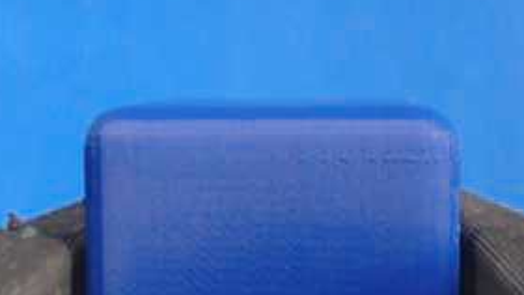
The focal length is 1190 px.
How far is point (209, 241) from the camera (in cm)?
11.9
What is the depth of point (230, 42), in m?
0.356
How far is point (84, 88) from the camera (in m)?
0.356
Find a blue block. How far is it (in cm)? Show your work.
Location: (275, 279)
Edges: (86, 282), (457, 282)
Size in pixels = 457 - 86 = 371 px
Real size ≈ 3.8 cm
Distance = focal length × real size / size in pixels = 1190 × 3.8 / 371 = 12.2 cm
